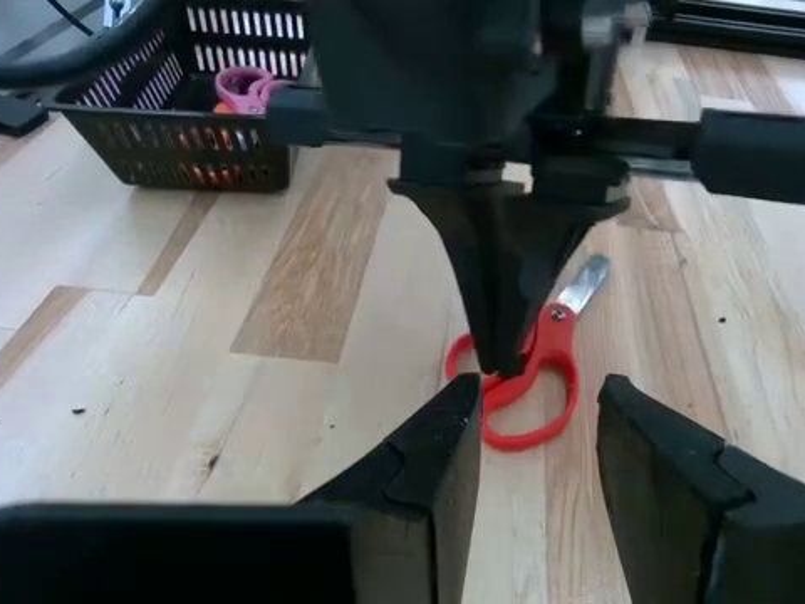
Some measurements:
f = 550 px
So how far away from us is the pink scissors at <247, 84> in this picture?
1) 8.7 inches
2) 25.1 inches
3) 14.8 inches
3) 14.8 inches
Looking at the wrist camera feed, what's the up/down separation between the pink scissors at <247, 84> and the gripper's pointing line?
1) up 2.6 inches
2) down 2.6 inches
1) up 2.6 inches
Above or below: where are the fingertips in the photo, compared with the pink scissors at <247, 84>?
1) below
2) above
1) below
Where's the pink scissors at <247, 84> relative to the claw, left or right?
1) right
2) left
2) left
